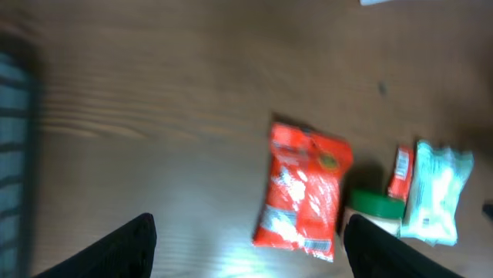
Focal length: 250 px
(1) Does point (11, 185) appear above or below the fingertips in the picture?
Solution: Above
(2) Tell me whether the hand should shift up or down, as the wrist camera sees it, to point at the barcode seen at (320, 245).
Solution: down
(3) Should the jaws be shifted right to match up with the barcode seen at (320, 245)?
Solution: Yes
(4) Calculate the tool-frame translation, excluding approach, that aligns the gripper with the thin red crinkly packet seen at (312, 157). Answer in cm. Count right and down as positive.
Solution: (8.3, 9.1)
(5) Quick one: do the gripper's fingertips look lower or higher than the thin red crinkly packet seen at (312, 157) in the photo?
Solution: Lower
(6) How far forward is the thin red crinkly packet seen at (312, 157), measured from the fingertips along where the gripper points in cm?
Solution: 20.9
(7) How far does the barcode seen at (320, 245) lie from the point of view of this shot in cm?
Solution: 32.6
